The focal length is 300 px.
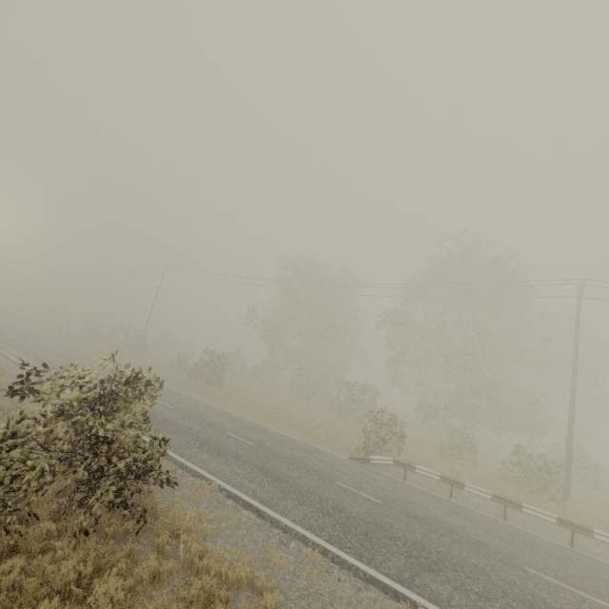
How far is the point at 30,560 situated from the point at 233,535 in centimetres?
396

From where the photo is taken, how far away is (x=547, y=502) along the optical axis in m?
14.2

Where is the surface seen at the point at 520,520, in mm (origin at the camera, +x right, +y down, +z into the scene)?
(8859, 8859, 12516)

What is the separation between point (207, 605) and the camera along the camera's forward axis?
542 cm

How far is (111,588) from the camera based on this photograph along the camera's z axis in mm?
5016

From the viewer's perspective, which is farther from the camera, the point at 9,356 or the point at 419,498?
the point at 9,356

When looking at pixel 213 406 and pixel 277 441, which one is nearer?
pixel 277 441

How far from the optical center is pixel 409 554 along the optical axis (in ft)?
26.1

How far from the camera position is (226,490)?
9445mm

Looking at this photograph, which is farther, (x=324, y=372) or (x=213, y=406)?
(x=324, y=372)

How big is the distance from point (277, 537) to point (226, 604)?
96.4 inches

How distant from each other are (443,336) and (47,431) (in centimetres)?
2624

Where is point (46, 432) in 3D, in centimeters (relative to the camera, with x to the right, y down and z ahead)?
(-524, 260, 618)

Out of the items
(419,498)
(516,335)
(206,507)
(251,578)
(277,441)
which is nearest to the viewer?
(251,578)

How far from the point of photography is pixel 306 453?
14.2 meters

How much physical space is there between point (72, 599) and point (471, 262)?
97.6ft

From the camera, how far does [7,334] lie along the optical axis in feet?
102

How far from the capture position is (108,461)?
19.4ft

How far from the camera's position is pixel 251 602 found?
572cm

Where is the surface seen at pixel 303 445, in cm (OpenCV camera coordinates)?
(-7, 716, 1544)

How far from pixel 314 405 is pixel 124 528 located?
22.0 metres

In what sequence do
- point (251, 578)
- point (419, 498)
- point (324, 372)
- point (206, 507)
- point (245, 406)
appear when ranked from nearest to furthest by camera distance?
1. point (251, 578)
2. point (206, 507)
3. point (419, 498)
4. point (245, 406)
5. point (324, 372)
